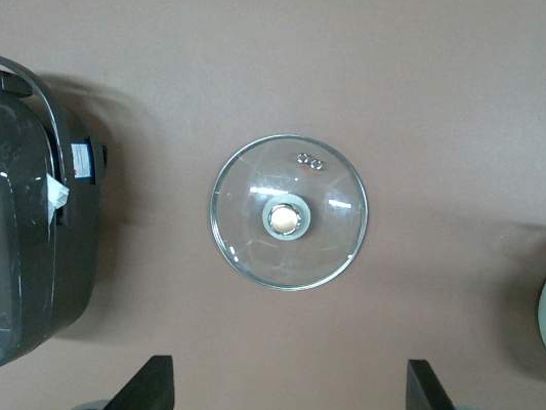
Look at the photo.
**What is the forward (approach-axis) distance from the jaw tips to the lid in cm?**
40.4

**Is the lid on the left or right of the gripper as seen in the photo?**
left

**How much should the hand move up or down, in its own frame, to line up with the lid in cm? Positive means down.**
-5.3

